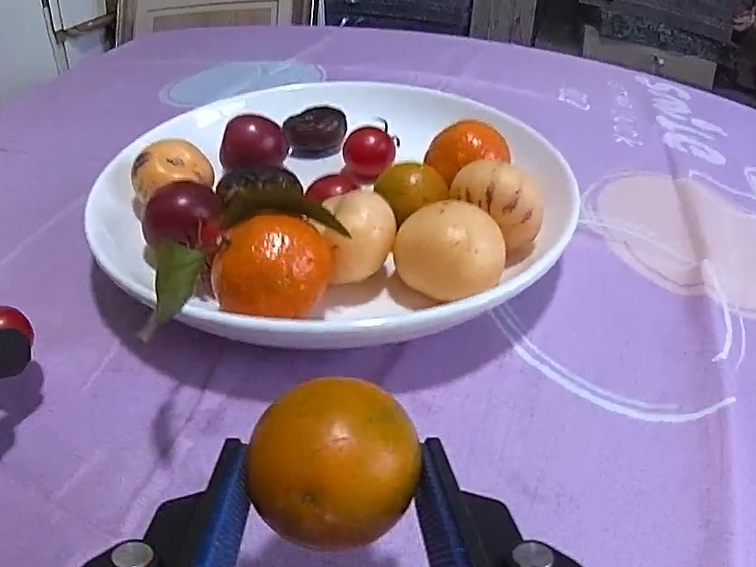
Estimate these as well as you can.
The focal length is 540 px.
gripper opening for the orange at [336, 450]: 3.7 centimetres
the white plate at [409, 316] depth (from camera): 18.1 centimetres
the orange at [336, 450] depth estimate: 10.3 centimetres
